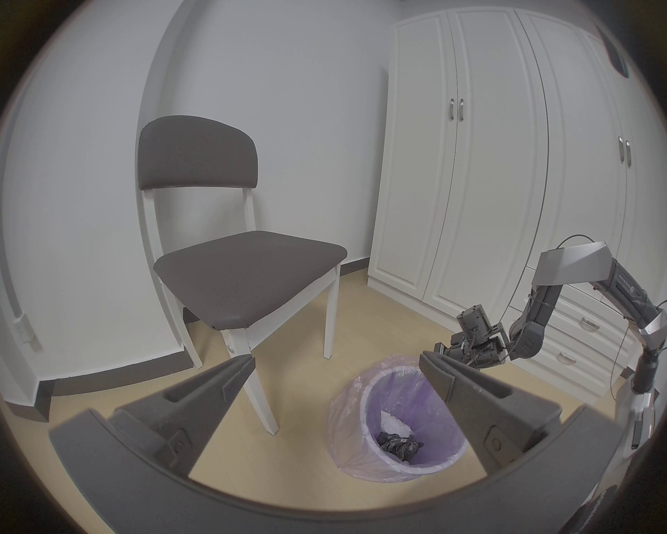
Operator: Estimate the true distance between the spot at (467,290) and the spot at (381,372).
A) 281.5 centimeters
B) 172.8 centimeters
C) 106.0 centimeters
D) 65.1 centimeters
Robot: D
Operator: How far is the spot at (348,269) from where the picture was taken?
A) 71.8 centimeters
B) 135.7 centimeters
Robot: B
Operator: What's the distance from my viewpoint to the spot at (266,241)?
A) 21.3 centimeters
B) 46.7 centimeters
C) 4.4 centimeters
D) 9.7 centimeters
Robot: B
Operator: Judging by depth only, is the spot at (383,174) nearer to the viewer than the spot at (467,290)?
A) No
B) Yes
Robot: A
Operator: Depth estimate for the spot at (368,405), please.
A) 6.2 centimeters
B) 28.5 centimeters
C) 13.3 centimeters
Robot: B
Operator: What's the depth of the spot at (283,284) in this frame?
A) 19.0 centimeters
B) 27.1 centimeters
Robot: B
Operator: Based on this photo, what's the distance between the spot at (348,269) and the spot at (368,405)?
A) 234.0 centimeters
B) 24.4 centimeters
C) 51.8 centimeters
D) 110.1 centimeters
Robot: D
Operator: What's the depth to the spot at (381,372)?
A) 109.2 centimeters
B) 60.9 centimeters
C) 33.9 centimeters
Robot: C
